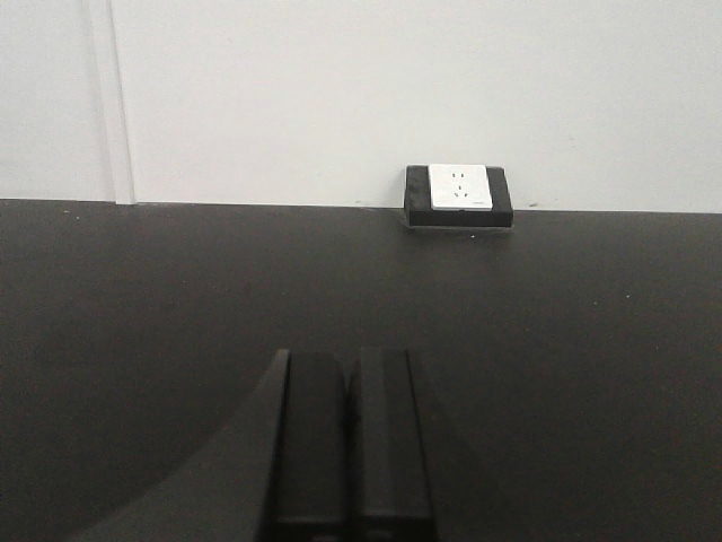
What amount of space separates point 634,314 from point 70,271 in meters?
0.59

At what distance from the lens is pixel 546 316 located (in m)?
0.55

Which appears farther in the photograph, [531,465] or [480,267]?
[480,267]

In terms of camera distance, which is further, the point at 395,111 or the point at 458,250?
the point at 395,111

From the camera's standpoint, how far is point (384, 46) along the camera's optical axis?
0.76m

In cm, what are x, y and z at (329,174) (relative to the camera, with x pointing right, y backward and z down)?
(-2.7, -83.2, -10.8)

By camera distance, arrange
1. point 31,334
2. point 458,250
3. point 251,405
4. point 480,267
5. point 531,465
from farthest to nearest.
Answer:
point 458,250, point 480,267, point 31,334, point 531,465, point 251,405

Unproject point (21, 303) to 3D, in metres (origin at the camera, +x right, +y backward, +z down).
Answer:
(-0.318, -0.548, 0.055)

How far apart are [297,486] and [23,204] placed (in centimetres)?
88.7

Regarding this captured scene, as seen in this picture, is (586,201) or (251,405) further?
(586,201)

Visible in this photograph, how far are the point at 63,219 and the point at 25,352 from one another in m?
0.35

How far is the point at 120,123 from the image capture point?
0.80 m

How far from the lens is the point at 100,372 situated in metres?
0.45

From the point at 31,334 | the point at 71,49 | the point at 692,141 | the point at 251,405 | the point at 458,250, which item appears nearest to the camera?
the point at 251,405

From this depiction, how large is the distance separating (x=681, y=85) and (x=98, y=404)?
814 mm

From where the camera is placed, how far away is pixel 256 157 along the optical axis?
82.0cm

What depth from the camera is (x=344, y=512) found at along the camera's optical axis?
0.250 ft

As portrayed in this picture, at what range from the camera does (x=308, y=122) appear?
797mm

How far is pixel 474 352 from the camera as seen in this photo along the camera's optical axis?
48.3 centimetres

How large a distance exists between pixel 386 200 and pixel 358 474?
30.67 inches

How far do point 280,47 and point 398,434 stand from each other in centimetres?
73.7

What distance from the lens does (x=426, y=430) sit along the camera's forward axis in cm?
9.1

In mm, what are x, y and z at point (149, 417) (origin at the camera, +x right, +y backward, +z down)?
(-142, -399, 122)
